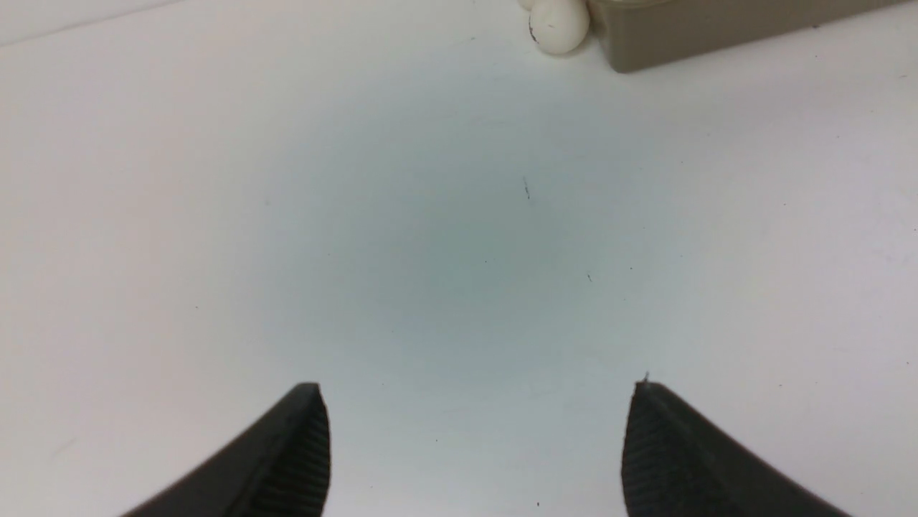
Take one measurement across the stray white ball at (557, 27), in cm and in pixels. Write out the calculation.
Actual size ~ 3.8 cm
Endpoints: (529, 27), (588, 27)
Apparent size = 588 - 529 = 59 px
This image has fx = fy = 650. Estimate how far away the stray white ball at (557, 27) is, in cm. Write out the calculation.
Depth = focal length * actual size / apparent size = 650 * 3.8 / 59 = 41.9 cm
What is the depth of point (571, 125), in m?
0.414
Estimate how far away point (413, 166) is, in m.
0.413
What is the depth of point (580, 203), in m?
0.386
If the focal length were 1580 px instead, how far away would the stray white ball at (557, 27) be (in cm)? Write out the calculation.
Depth = focal length * actual size / apparent size = 1580 * 3.8 / 59 = 101.8 cm
